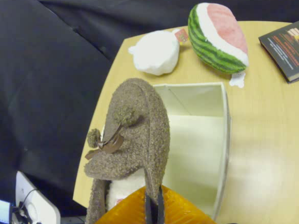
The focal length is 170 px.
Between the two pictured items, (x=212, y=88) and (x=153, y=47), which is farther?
(x=153, y=47)

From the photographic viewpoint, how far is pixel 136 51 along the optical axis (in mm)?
468

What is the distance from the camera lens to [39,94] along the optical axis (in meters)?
0.76

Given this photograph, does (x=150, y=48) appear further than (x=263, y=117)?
Yes

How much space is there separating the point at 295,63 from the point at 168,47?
35.2 centimetres

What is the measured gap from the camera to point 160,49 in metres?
0.42

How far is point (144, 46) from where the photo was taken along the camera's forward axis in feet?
1.45

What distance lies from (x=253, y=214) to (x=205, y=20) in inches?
21.22

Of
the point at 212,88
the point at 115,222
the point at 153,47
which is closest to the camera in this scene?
the point at 115,222

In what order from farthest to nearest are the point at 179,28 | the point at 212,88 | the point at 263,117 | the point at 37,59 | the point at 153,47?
the point at 37,59
the point at 179,28
the point at 153,47
the point at 263,117
the point at 212,88

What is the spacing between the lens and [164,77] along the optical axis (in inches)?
19.87

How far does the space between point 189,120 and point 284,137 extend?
0.779 feet

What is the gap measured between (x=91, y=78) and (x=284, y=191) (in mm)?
1081

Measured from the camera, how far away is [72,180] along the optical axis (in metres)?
1.02

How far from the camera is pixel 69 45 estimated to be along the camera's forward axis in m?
0.79

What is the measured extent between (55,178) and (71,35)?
3.439ft

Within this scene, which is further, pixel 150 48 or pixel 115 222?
pixel 150 48

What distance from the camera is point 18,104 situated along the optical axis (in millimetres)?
679

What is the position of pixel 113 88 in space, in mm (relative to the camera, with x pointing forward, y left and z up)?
(608, 138, 104)

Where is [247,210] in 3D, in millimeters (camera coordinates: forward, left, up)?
(242, -205, -242)

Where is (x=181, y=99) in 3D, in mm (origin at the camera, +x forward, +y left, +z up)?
(312, -60, 27)

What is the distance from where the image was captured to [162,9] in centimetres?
59.4

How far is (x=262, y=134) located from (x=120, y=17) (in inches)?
31.54
